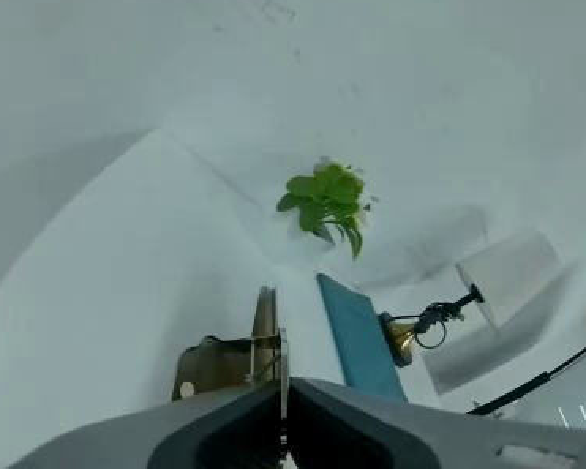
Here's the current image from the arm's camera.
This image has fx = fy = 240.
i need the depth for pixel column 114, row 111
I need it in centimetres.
23.9 cm from the camera.

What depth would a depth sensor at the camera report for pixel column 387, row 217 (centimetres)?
Approximately 39.3 cm.

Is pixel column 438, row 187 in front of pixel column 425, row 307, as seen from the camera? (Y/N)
Y

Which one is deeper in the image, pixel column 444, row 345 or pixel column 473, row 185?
That would be pixel column 444, row 345.

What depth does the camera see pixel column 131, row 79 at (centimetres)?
Somewhere near 22.3 cm.

